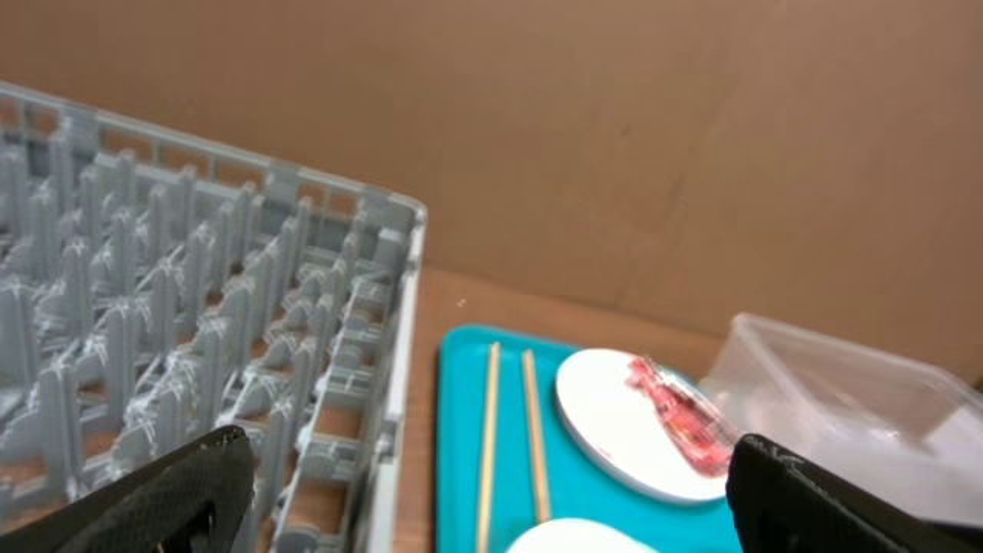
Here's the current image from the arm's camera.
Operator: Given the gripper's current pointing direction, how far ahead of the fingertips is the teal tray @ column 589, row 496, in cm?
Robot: about 20.3 centimeters
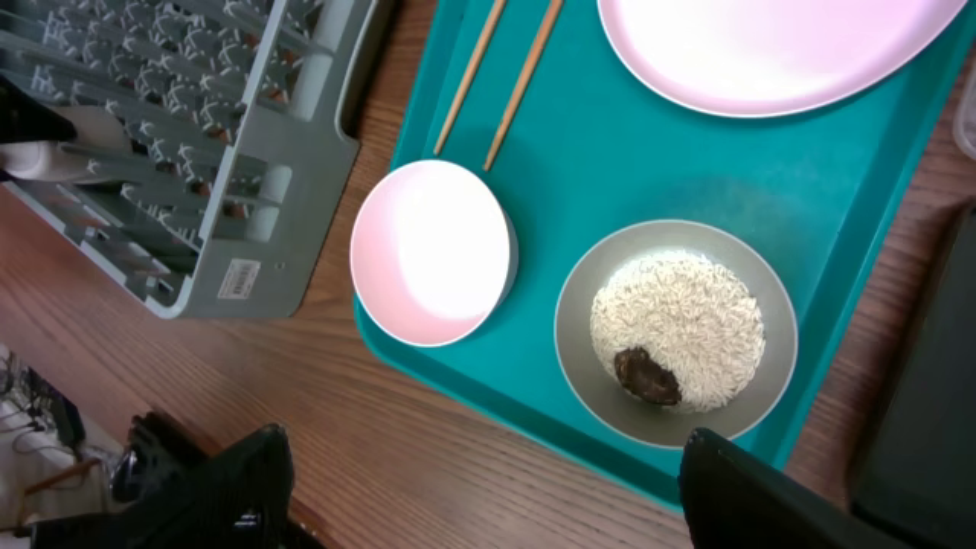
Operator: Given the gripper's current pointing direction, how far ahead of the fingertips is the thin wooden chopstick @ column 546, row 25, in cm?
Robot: about 29.6 centimeters
